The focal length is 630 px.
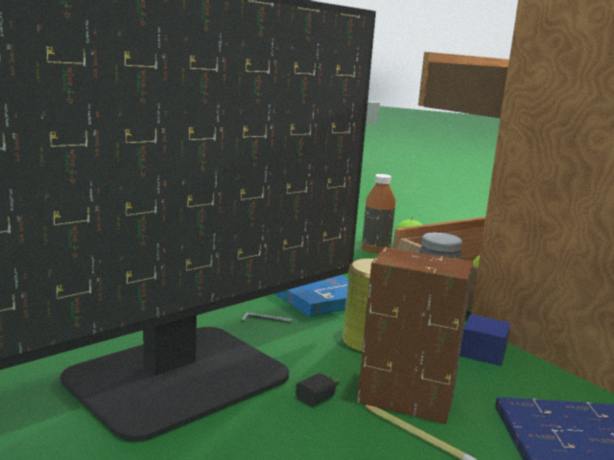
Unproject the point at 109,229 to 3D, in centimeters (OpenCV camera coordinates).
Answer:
(-19.2, 0.0, 61.1)

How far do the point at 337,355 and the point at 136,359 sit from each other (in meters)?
0.250

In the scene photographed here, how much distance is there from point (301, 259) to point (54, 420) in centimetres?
34.5

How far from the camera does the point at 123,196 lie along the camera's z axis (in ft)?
2.010

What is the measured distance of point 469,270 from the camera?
649mm

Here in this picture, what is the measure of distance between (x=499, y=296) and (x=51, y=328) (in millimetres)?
590

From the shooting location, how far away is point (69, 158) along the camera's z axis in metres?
0.566

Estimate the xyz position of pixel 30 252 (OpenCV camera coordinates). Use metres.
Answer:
(-0.248, 0.020, 0.561)

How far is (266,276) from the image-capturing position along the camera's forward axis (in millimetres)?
777

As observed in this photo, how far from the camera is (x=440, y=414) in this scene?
667 mm

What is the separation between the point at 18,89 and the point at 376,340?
42.1 cm

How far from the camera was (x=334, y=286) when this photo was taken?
3.258 ft

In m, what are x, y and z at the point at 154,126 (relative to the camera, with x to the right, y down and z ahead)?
(-0.150, -0.103, 0.618)

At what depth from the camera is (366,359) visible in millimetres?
682

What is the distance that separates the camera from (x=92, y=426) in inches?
24.44

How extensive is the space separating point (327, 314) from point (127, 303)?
0.363 m

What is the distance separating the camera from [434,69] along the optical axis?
0.964 meters
